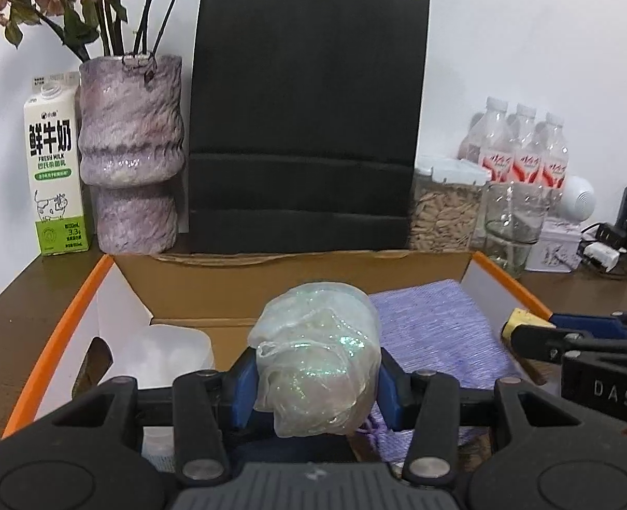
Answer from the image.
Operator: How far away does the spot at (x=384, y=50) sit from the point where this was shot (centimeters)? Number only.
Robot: 37.2
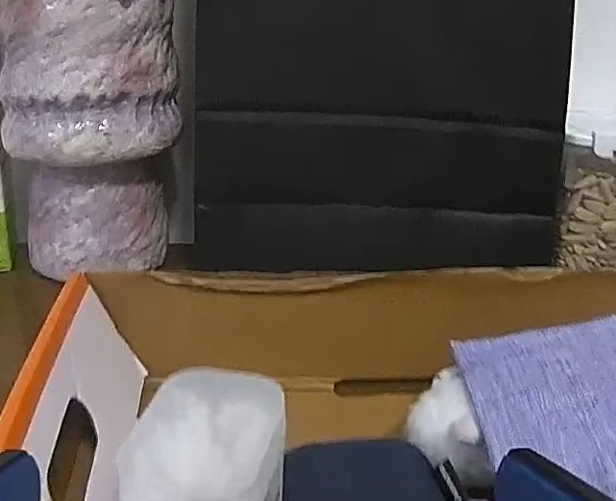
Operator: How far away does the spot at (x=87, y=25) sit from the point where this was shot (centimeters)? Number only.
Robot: 43.0
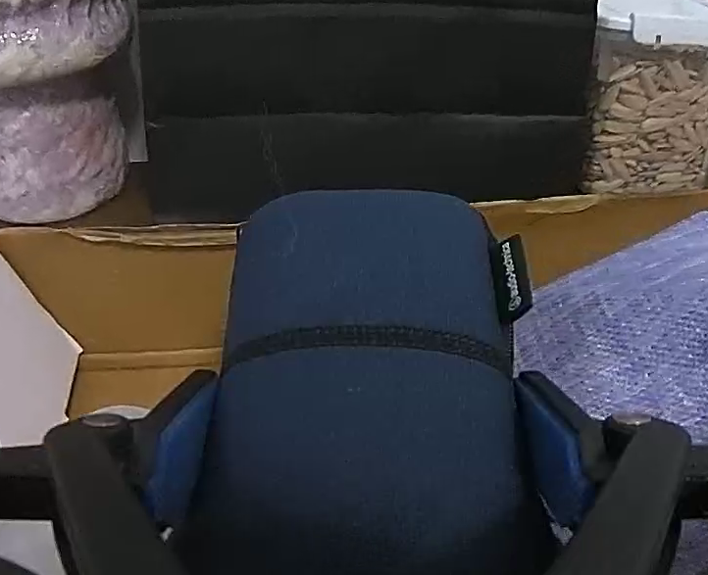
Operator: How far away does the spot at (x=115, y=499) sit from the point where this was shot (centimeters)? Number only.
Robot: 8.1
